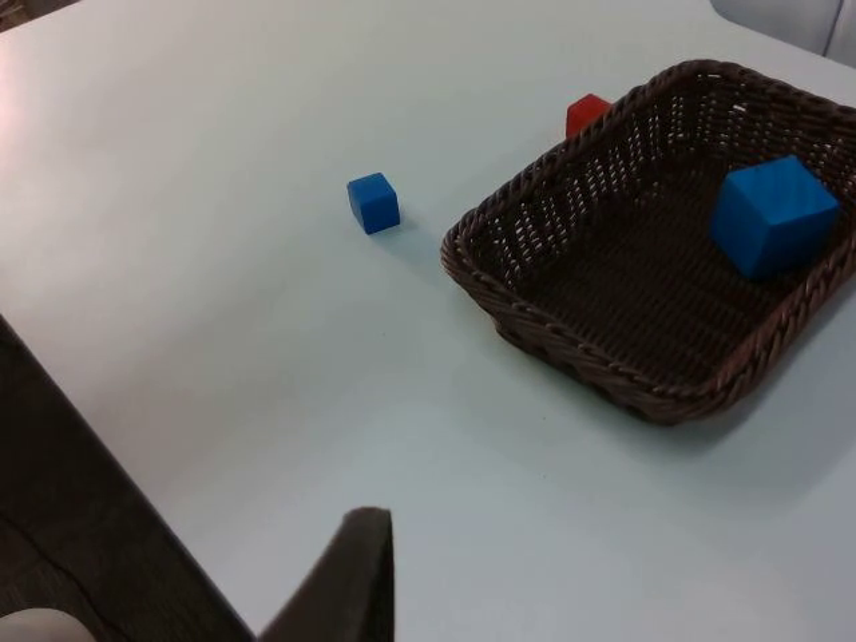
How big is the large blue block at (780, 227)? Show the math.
Actual size ≈ 7.4 cm
Edge pixels: (731, 173), (810, 260)
Apparent size = √((810 - 731)² + (260 - 173)²) = 118 px
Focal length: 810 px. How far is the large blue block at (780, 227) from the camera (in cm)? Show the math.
Distance = focal length × actual size / apparent size = 810 × 7.4 / 118 = 50.8 cm
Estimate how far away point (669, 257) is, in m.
0.538
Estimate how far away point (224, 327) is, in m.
0.536
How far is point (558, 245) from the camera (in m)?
0.540
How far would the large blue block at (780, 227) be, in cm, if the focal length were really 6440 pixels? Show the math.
Distance = focal length × actual size / apparent size = 6440 × 7.4 / 118 = 403.9 cm
